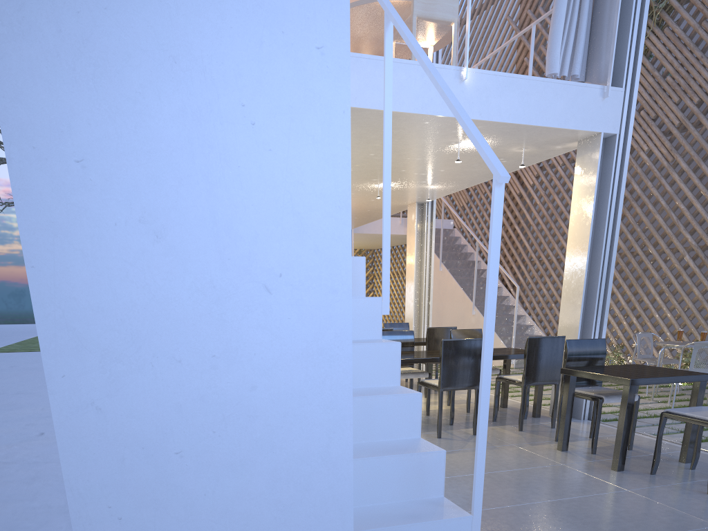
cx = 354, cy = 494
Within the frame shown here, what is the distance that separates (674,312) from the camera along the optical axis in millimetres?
5589

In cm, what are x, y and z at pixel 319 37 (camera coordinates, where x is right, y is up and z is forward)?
(-2, 26, 33)

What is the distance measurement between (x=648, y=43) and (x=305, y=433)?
518 cm

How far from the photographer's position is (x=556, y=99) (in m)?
2.28

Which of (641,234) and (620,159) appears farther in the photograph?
(641,234)

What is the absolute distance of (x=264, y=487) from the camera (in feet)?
1.31

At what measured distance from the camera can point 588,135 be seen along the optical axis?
2.43 meters

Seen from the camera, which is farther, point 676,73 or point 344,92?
point 676,73

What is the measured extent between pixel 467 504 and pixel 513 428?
111cm

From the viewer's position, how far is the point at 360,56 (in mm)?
2009

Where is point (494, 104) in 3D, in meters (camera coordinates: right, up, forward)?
(0.54, 1.51, 2.21)

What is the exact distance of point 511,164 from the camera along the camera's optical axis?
2.95 meters

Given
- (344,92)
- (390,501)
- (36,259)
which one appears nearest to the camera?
(36,259)

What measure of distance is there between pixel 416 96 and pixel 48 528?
6.48 ft

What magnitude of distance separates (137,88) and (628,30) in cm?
286

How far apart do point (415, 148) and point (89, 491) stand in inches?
110

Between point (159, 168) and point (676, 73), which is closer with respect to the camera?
point (159, 168)

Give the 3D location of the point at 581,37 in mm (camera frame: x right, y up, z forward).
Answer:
(927, 1864, 2323)

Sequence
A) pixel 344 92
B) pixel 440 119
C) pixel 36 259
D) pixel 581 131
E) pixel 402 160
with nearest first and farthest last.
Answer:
pixel 36 259 < pixel 344 92 < pixel 440 119 < pixel 581 131 < pixel 402 160

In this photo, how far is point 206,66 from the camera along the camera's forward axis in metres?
0.31

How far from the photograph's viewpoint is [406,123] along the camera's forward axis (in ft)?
7.37

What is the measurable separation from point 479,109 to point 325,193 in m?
2.31

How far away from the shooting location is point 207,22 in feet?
1.01
